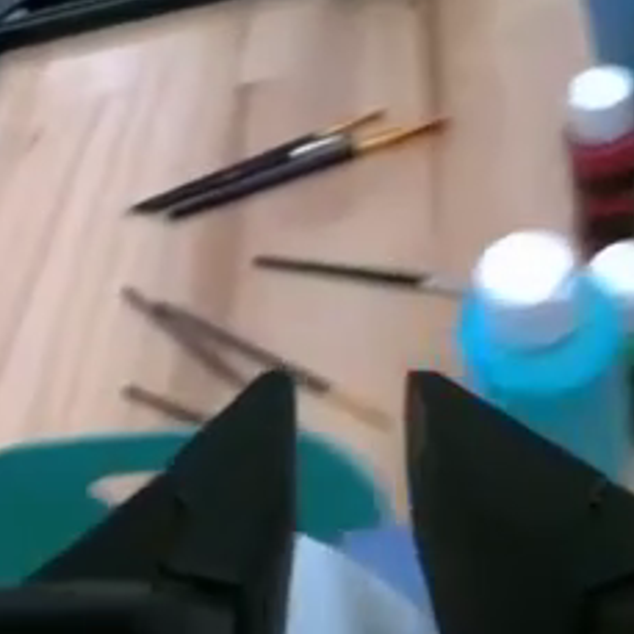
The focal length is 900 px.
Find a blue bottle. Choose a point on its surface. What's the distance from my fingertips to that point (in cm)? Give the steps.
Where the fingertips would meet: at (353, 419), depth ~ 11.0 cm
Blue bottle: at (544, 336), depth ~ 25.9 cm
Ahead = object depth - fingertip depth = 25.9 - 11.0 = 14.9 cm
Right of the fingertips ~ 6.9 cm
Down from the fingertips ~ 0.2 cm
Total distance = sqrt(ahead**2 + right**2 + down**2) = sqrt(14.9**2 + 6.9**2 + 0.2**2) = 16.4 cm
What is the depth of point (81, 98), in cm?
70.4
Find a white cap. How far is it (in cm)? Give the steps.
Location: (524, 272)
Opposite edges: (526, 233), (526, 347)
Span in the image = 347 - 233 = 114 px
True span ~ 3.3 cm
Distance from the camera = focal length * true span / span in the image = 900 * 3.3 / 114 = 26.1 cm
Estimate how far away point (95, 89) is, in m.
0.707
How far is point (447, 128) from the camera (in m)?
0.549
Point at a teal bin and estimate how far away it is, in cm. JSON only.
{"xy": [15, 508], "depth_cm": 34.0}
